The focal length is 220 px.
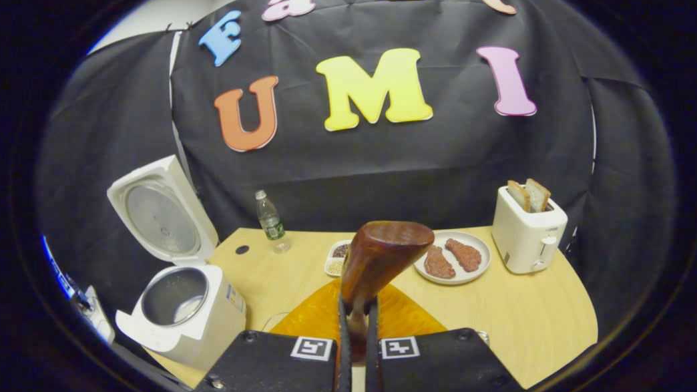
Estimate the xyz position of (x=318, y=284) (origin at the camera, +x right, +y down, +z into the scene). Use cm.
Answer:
(-7.5, 24.3, 47.7)

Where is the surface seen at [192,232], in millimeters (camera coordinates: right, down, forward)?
(-283, 75, 305)

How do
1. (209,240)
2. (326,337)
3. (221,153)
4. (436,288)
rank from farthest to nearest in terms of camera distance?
(221,153), (436,288), (209,240), (326,337)

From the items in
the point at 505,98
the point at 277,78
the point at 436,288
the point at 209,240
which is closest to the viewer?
the point at 209,240

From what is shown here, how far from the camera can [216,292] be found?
278mm

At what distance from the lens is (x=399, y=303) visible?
0.10 meters

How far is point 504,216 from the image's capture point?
1.357 feet

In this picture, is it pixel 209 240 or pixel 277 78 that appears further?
pixel 277 78

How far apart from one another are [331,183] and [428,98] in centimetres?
46.8

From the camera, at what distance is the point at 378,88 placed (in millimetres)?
617

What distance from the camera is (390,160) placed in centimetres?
67.8

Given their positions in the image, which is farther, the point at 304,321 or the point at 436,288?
the point at 436,288

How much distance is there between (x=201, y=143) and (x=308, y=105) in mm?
526

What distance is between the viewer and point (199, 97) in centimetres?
66.9

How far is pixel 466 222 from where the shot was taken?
2.232 feet

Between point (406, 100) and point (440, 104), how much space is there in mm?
110

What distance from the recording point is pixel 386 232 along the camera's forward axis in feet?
0.25

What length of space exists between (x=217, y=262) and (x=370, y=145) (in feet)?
2.29

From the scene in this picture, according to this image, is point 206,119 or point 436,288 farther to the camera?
point 206,119

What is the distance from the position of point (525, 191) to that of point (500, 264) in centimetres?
20.5

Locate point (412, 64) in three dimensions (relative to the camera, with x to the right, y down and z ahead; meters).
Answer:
(0.208, -0.497, 0.559)

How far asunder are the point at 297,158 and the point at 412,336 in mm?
742

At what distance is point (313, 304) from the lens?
0.10m
